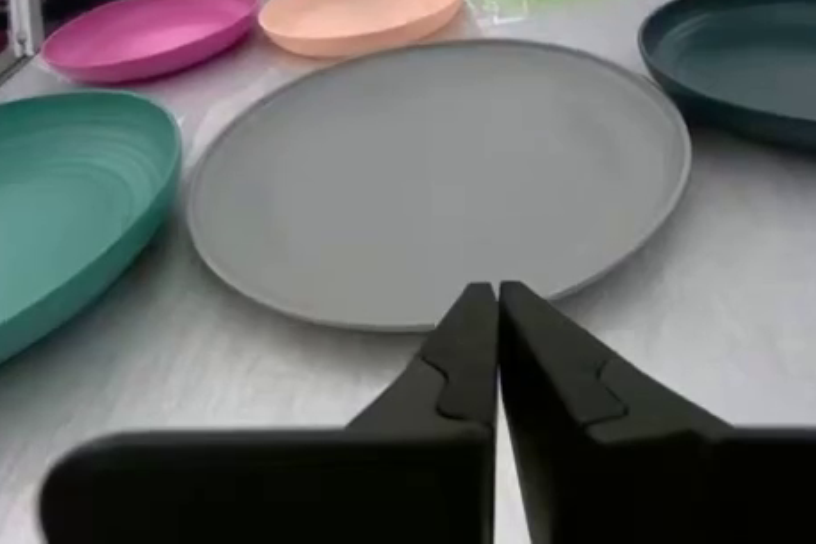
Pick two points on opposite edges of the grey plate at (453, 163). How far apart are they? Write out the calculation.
Physical span: about 25.5 cm
Edges: (194, 243), (681, 121)
Span in the image = sqrt((681 - 194)^2 + (243 - 121)^2) = 502 px
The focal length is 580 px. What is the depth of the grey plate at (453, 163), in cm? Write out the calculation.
Depth = focal length * physical span / span in the image = 580 * 25.5 / 502 = 29.5 cm
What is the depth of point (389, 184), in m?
0.315
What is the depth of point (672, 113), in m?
0.310
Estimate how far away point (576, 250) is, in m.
0.255
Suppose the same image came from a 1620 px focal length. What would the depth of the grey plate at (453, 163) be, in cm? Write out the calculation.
Depth = focal length * physical span / span in the image = 1620 * 25.5 / 502 = 82.3 cm
